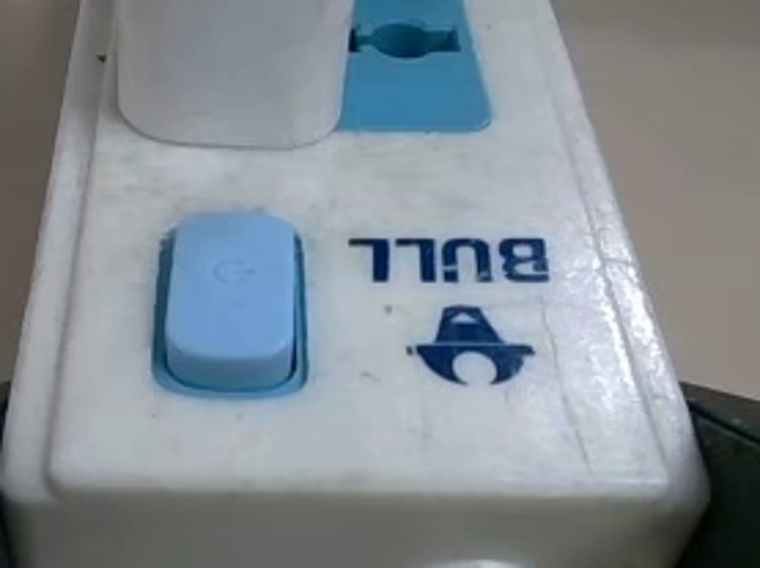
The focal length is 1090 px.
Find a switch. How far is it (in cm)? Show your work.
Location: (229, 305)
Edge pixels: (157, 304), (303, 304)
Span in pixels = 303 - 157 = 146 px
Real span ≈ 1.2 cm
Distance = focal length × real span / span in pixels = 1090 × 1.2 / 146 = 9.0 cm
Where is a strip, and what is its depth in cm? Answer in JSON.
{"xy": [338, 352], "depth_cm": 9.2}
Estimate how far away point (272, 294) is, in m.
0.091
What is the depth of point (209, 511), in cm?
8.5
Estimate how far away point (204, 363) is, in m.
0.087
